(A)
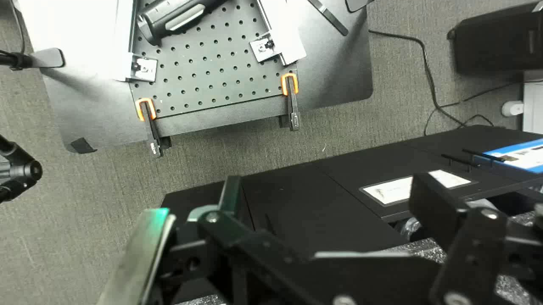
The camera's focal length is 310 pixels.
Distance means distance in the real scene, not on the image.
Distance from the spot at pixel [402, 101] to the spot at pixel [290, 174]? About 69 cm
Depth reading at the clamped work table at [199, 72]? About 55 cm
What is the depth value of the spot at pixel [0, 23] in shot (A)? About 114 cm
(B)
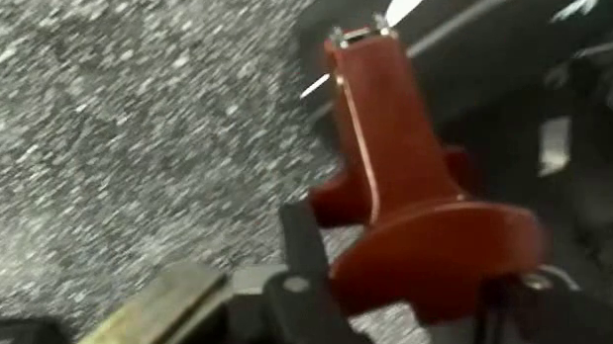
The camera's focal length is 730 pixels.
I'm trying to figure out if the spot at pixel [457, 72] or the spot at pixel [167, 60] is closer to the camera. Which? The spot at pixel [457, 72]
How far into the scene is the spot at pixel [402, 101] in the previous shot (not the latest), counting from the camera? About 151 cm
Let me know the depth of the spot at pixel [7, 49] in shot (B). About 30 cm
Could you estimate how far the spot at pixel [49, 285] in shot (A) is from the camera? About 139 cm
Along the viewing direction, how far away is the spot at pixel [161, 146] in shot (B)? About 35 cm
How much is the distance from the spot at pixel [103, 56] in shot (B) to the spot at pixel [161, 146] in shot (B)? About 5 cm
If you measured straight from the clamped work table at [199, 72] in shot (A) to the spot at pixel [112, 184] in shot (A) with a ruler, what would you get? About 101 cm
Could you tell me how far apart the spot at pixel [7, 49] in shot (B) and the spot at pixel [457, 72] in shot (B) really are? About 19 cm
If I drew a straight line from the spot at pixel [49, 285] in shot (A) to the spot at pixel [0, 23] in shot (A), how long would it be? About 110 cm
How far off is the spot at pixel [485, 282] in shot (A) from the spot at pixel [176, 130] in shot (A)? About 56 cm
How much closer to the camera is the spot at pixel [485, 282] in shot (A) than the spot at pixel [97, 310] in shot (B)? 33 cm
